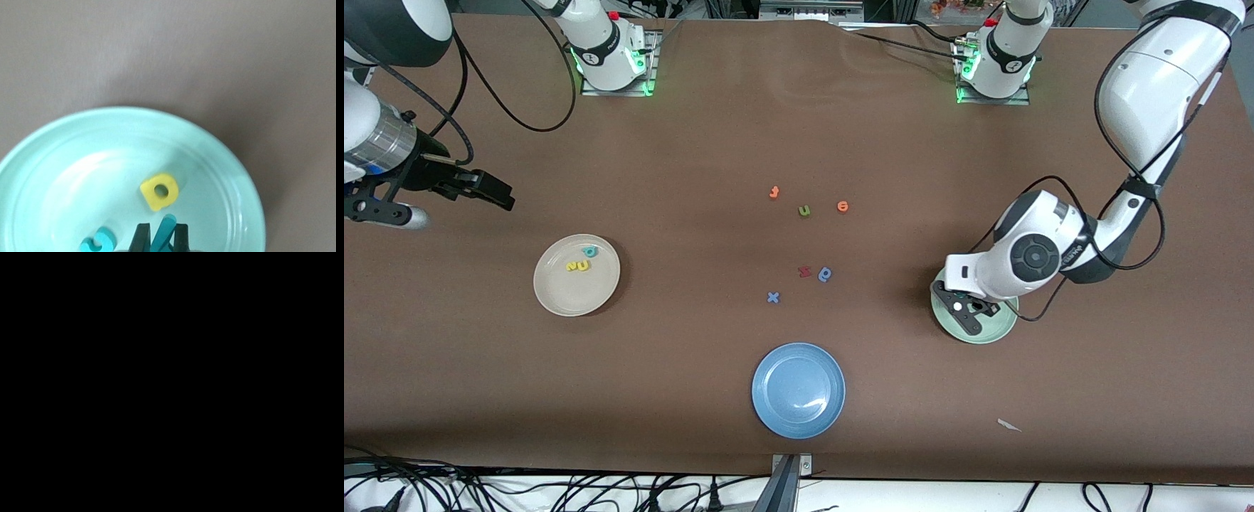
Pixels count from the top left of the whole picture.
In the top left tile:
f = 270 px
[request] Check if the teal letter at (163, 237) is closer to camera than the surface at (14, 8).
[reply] yes
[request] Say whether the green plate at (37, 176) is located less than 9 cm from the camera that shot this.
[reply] no
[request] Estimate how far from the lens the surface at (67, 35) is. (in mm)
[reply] 190 mm
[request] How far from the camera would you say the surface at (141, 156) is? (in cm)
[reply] 19.5 cm
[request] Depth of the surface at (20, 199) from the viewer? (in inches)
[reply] 7.5 in
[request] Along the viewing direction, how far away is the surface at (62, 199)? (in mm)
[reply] 198 mm
